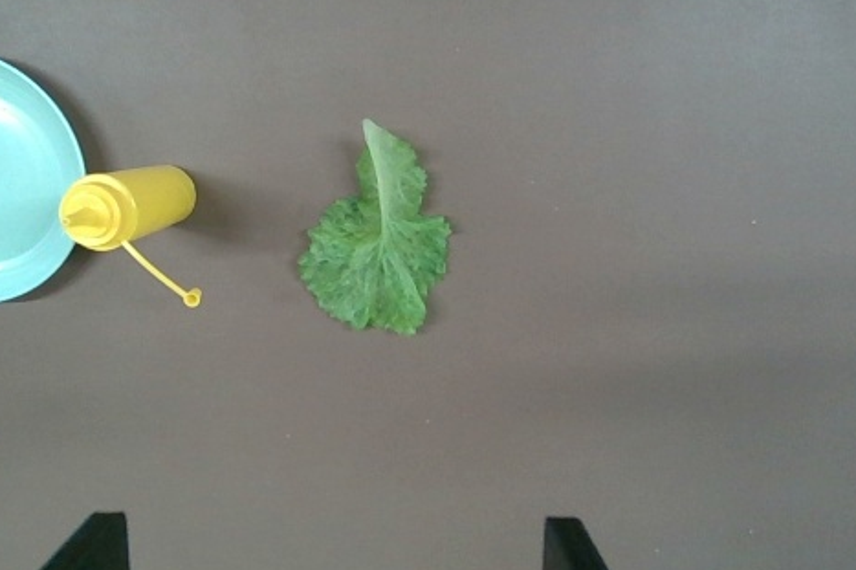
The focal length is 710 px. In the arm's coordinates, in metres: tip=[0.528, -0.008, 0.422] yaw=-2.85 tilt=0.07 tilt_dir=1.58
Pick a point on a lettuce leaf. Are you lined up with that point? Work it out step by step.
Lettuce leaf: at (371, 264)
Spot straight below the gripper: (380, 257)
Gap right in the image ~ -0.007 m
Gap up in the image ~ -0.006 m
Image right, in the arm's axes = (cos(yaw), sin(yaw)) = (cos(-2.85), sin(-2.85)) = (-0.958, -0.287)
Image up, in the arm's axes = (-sin(yaw), cos(yaw)) = (0.287, -0.958)
Move = gap right * image right + gap up * image up = -0.007 * (-0.958, -0.287) + (-0.006) * (0.287, -0.958) = (0.005, 0.008) m
Target = tip + move = (0.528, -0.008) + (0.005, 0.008) = (0.533, 0.000) m
Distance to move = sqrt(0.005**2 + 0.008**2) = 0.009 m
Lined up (within 0.02 m)? 0.009 < 0.02, so yes
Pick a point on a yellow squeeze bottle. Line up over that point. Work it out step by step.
Yellow squeeze bottle: at (110, 209)
Spot straight below the gripper: (380, 257)
Gap right in the image ~ -0.159 m
Gap up in the image ~ 0.052 m
Image right, in the arm's axes = (cos(yaw), sin(yaw)) = (cos(-2.85), sin(-2.85)) = (-0.958, -0.287)
Image up, in the arm's axes = (-sin(yaw), cos(yaw)) = (0.287, -0.958)
Move = gap right * image right + gap up * image up = -0.159 * (-0.958, -0.287) + 0.052 * (0.287, -0.958) = (0.167, -0.004) m
Target = tip + move = (0.528, -0.008) + (0.167, -0.004) = (0.695, -0.012) m
Distance to move = sqrt(0.167**2 + (-0.004)**2) = 0.167 m
Lined up to begin with (within 0.02 m)? 0.167 >= 0.02, so no
